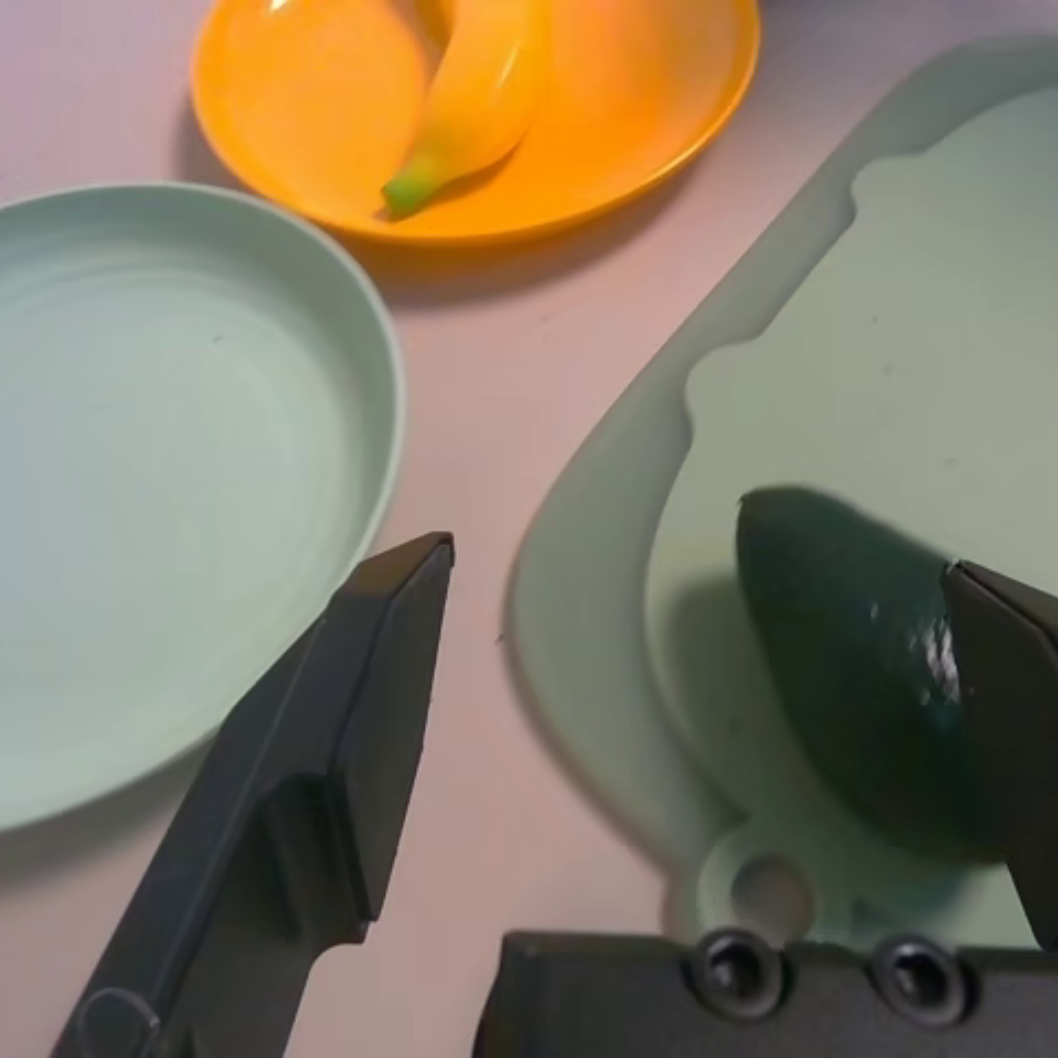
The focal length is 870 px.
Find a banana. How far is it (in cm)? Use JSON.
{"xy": [486, 87], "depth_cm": 29.6}
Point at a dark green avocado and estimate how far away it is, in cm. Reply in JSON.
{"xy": [843, 596], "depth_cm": 17.0}
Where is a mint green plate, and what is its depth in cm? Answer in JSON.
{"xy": [164, 380], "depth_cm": 28.3}
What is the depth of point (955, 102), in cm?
31.7
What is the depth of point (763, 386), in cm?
26.6
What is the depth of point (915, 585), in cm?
16.7
